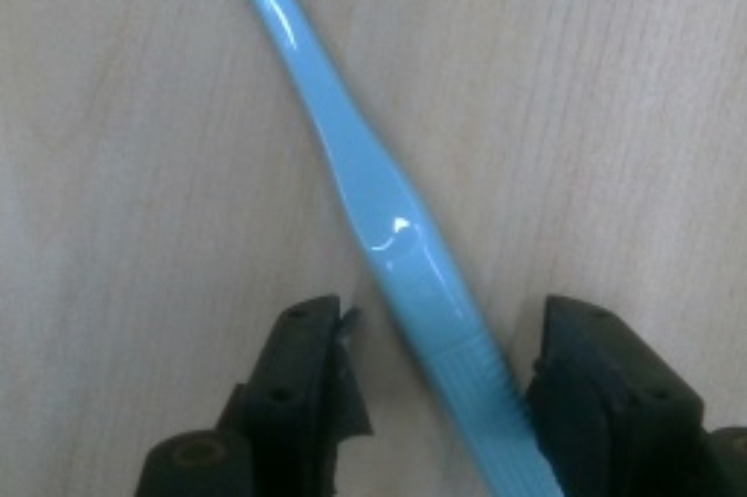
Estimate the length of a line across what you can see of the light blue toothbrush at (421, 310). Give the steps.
Actual size ≈ 1.3 cm
Opposite edges: (398, 322), (466, 288)
Apparent size = √((466 - 398)² + (322 - 288)²) = 76 px
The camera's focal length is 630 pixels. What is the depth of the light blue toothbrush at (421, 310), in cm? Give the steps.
Depth = focal length · actual size / apparent size = 630 · 1.3 / 76 = 10.8 cm
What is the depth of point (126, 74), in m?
0.107
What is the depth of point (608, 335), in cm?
8.1
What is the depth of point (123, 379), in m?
0.120
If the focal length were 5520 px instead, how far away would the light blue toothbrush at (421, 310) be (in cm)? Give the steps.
Depth = focal length · actual size / apparent size = 5520 · 1.3 / 76 = 94.4 cm
